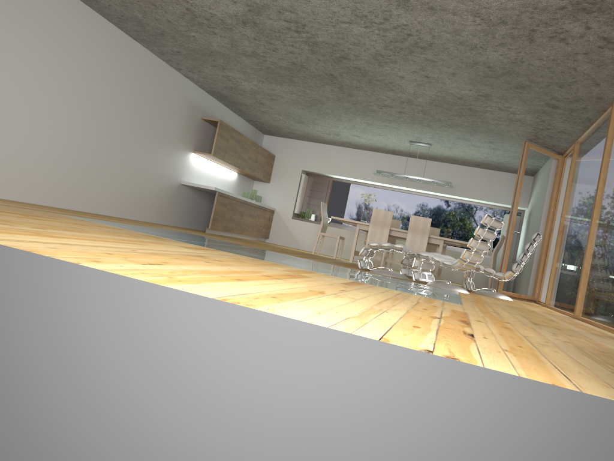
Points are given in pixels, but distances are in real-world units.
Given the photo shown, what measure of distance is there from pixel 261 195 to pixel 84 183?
573 cm

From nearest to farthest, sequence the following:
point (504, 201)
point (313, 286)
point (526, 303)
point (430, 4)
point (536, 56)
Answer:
point (313, 286), point (430, 4), point (536, 56), point (526, 303), point (504, 201)

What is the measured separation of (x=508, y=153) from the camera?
9335mm

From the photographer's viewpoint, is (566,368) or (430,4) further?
(430,4)

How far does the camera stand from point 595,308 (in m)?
5.18

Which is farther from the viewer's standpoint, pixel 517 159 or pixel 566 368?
pixel 517 159

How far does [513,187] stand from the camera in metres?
10.9

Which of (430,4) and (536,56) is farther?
(536,56)

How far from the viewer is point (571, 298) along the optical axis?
20.4ft

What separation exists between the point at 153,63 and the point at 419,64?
402 centimetres

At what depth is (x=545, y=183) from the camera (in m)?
8.50

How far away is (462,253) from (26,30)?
5446 millimetres

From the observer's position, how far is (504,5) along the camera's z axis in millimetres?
4364

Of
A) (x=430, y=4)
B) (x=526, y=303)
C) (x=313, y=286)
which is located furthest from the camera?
(x=526, y=303)

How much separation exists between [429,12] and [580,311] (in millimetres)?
3527

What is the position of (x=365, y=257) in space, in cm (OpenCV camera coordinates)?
(79, 57, 714)

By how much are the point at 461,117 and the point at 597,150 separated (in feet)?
6.48

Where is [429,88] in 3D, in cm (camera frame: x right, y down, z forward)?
(157, -161, 679)

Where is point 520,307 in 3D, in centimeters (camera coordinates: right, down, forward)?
(227, 99, 566)

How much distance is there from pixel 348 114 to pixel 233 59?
2414mm

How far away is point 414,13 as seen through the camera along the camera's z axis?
4829mm

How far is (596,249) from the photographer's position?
5532 millimetres

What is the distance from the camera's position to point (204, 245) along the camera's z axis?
15.6ft
